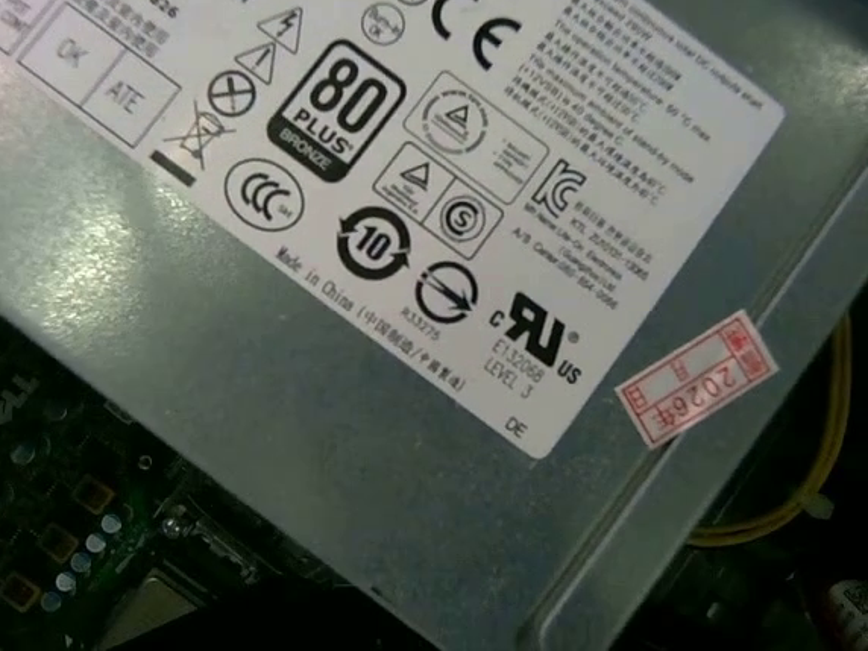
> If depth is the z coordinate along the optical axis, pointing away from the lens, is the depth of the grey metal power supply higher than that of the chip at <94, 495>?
no
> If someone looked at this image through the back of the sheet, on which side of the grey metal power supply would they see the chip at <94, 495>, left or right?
right
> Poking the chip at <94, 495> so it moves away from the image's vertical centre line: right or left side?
right
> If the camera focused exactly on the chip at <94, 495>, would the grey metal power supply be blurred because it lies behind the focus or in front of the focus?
in front of the focus
